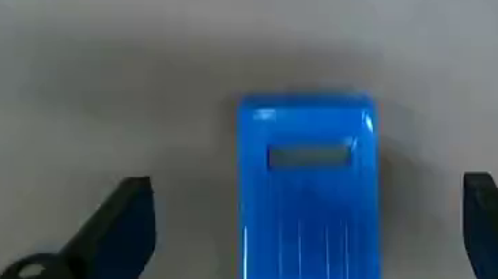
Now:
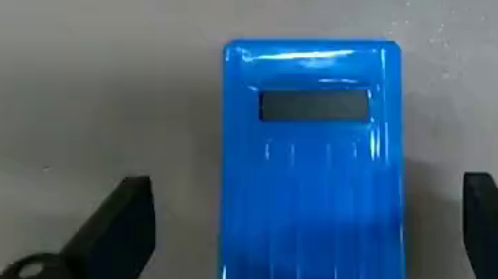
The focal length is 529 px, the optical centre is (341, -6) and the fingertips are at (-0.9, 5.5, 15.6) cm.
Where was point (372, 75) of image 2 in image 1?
[356, 132]
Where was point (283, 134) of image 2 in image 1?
[286, 176]
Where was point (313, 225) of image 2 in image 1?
[309, 243]
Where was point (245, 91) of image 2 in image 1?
[256, 146]
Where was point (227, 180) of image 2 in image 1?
[244, 213]
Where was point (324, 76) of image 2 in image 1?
[318, 135]
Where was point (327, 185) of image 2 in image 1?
[319, 214]
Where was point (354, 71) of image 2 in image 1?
[342, 130]
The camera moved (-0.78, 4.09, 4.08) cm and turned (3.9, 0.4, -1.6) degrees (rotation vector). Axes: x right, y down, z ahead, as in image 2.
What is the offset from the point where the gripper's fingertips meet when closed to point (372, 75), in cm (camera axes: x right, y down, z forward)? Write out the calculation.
Same point in image 1: (356, 132)
Lens distortion: small
With the camera's turn undone = (356, 132) rotated by (-3.9, -0.4, 1.6) degrees = (348, 172)
Shift in y = 172 - 75 = 97 px
Pixels from centre = 172 - (-6) = 178 px
Depth = (focal length · move down - pixels from centre · move ahead) / shift = (529 · 4.09 - 178 · 4.08) / 97 = (2163.61 - 726.24) / 97 = 1437.37 / 97 = 14.8 cm
Right of the camera = (x - centre x) · depth / focal length = (372 - 341) · 14.8 / 529 = 0.9 cm
Down from the camera = (y - centre y) · depth / focal length = (75 - (-6)) · 14.8 / 529 = 2.3 cm
From the fingertips = (right, down, depth) - fingertips = (0.9, 2.3, 14.8) - (-0.9, 5.5, 15.6) = (1.8, -3.2, -0.8) cm
Between the fingers? no
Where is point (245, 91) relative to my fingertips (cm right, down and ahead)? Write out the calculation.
Same point in image 1: (256, 146)
Lens distortion: small
With the camera's turn undone = (256, 146) rotated by (-3.9, -0.4, 1.6) degrees = (245, 183)
Shift in y = 183 - 91 = 92 px
Pixels from centre = 183 - (-6) = 189 px
Depth = (focal length · move down - pixels from centre · move ahead) / shift = (529 · 4.09 - 189 · 4.08) / 92 = (2163.61 - 771.12) / 92 = 1392.49 / 92 = 15.1 cm
Right of the camera = (x - centre x) · depth / focal length = (245 - 341) · 15.1 / 529 = -2.7 cm
Down from the camera = (y - centre y) · depth / focal length = (91 - (-6)) · 15.1 / 529 = 2.8 cm
From the fingertips = (right, down, depth) - fingertips = (-2.7, 2.8, 15.1) - (-0.9, 5.5, 15.6) = (-1.8, -2.7, -0.5) cm
Between the fingers? no
